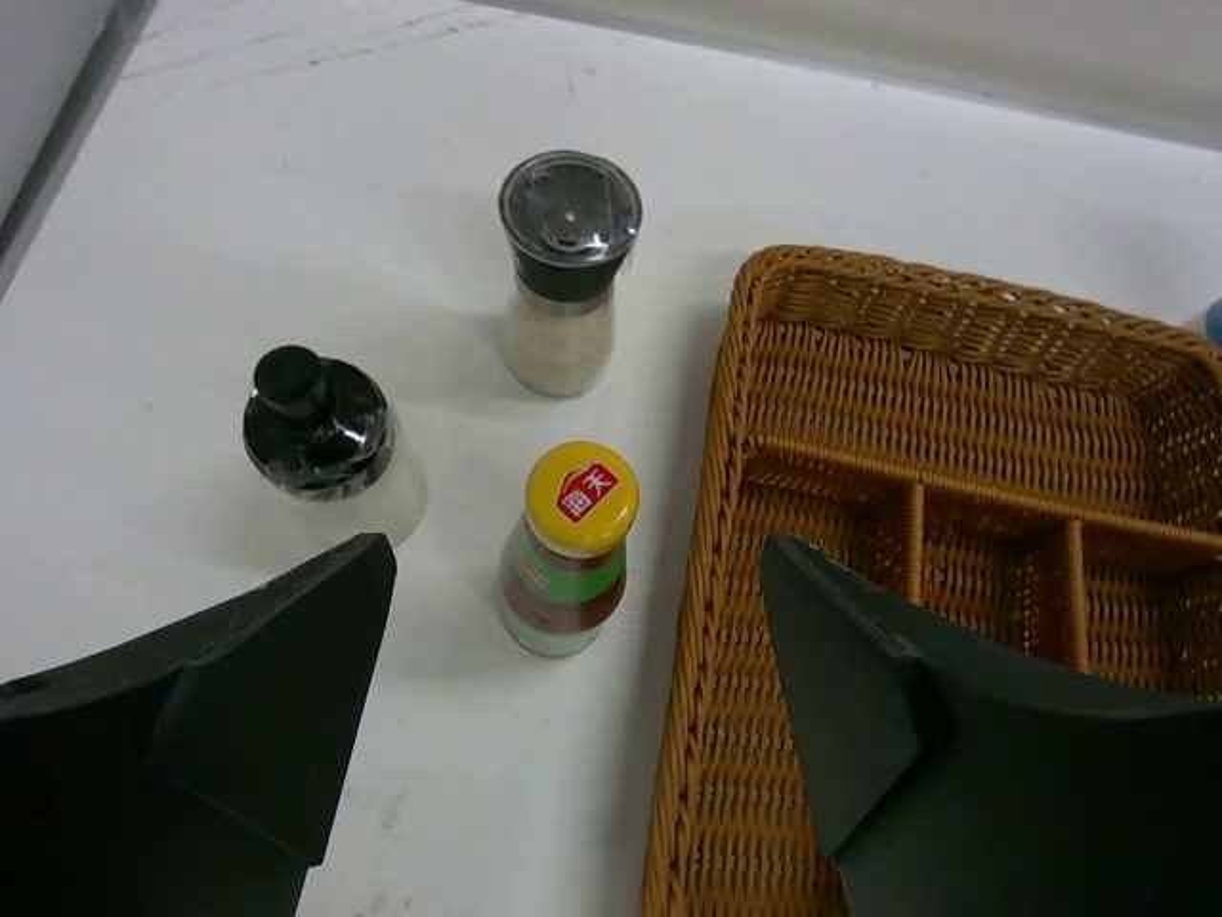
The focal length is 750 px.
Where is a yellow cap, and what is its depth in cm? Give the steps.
Pixel: (583, 495)
Edge pixels: (526, 498), (638, 498)
Apparent size = 638 - 526 = 112 px
Physical size: about 3.3 cm
Depth = focal length * physical size / apparent size = 750 * 3.3 / 112 = 22.1 cm
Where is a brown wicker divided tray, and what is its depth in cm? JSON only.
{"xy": [999, 447], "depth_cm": 44.1}
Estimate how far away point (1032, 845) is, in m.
0.060
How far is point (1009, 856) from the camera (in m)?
0.063
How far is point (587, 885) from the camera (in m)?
0.347
